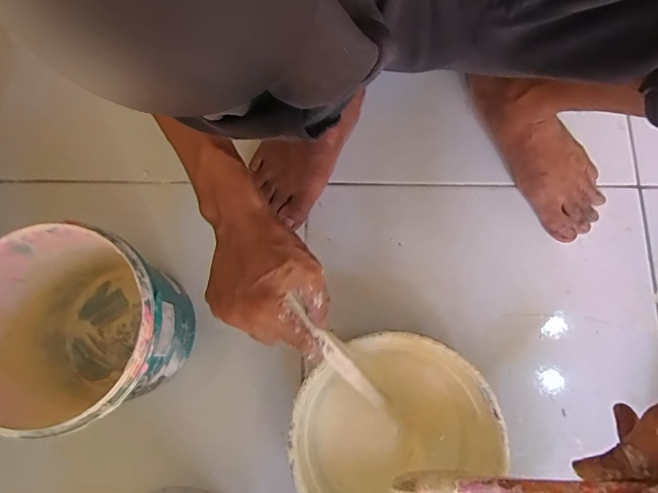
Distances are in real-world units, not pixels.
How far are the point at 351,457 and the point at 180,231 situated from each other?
320 mm

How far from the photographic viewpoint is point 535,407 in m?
0.481

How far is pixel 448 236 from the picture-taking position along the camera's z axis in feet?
1.714

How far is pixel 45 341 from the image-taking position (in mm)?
452

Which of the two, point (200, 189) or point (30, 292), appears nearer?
point (200, 189)

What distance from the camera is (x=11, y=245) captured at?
35.9 centimetres

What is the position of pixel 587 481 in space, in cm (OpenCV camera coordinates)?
(15.5, 14.1, 26.6)

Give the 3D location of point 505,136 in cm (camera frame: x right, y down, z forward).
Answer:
(20.3, -12.6, 50.8)

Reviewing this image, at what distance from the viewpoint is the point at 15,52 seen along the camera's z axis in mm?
550

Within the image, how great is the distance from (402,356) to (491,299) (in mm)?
131

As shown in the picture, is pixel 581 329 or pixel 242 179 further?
pixel 581 329

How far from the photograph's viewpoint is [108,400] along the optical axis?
0.330 metres

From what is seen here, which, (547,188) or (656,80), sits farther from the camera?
(547,188)

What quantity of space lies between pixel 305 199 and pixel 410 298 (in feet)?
0.551

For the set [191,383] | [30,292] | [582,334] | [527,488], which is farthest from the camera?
[191,383]

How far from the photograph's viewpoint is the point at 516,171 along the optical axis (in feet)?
1.683

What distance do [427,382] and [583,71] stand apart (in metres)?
0.315

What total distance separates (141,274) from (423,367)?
0.971 feet

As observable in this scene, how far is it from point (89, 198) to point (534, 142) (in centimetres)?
51.8

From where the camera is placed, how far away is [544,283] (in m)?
0.514

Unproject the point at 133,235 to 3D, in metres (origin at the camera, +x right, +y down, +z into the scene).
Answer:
(-0.226, -0.013, 0.502)

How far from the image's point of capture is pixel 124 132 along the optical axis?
1.817 ft

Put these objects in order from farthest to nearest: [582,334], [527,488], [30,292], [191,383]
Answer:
[191,383]
[582,334]
[30,292]
[527,488]
